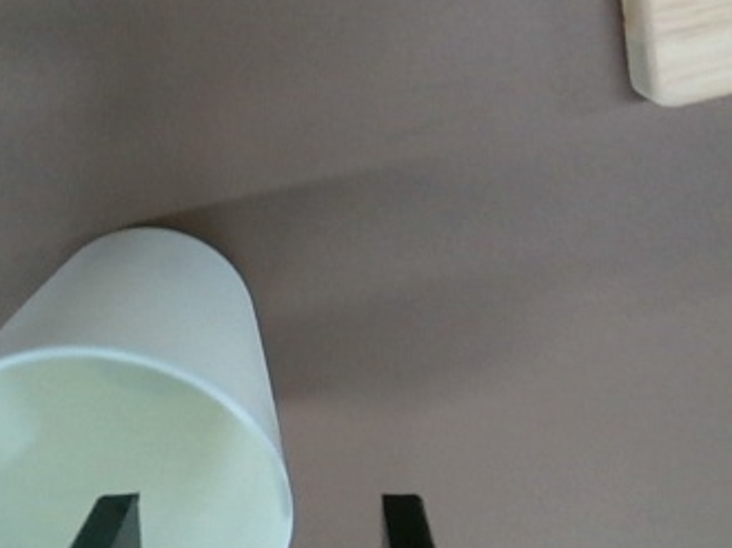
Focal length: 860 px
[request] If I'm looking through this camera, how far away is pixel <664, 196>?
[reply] Approximately 23.6 cm.
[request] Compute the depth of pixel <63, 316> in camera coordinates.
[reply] Approximately 17.0 cm.
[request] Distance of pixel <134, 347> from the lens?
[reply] Maybe 15.8 cm.
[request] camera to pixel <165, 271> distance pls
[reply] Roughly 19.8 cm from the viewpoint.
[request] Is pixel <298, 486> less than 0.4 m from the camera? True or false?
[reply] True.
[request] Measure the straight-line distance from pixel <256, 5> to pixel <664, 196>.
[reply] Roughly 12.0 cm in a straight line.
